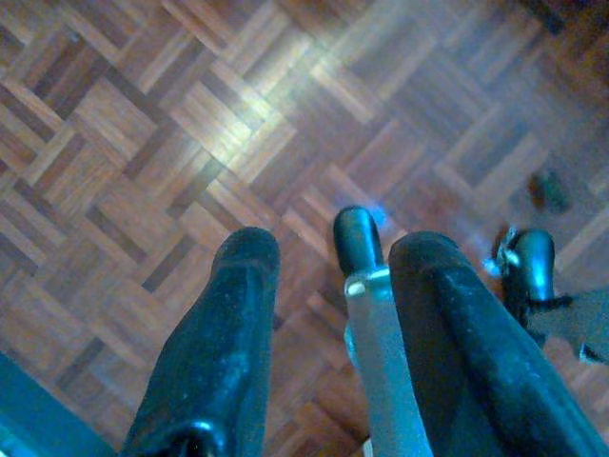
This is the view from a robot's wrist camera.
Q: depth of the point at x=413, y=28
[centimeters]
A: 61.4 cm
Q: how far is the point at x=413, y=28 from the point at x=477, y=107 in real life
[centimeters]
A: 16.4 cm
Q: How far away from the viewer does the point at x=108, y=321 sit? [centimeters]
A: 68.3 cm
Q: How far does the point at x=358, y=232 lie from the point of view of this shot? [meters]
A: 0.613 m
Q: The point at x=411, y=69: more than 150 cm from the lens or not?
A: No
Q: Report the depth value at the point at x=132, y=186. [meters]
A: 0.657 m
